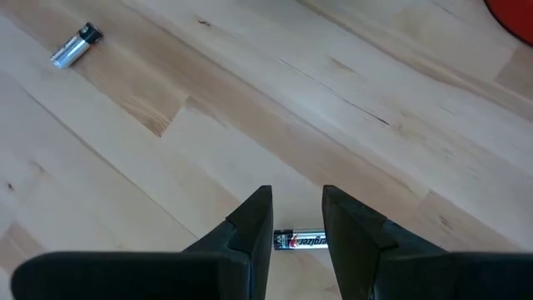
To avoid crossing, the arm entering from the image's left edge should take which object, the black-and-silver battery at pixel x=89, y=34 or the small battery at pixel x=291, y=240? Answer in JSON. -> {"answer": "the black-and-silver battery"}
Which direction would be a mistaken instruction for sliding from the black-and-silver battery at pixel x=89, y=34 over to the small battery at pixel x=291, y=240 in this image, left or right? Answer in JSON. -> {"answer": "left"}
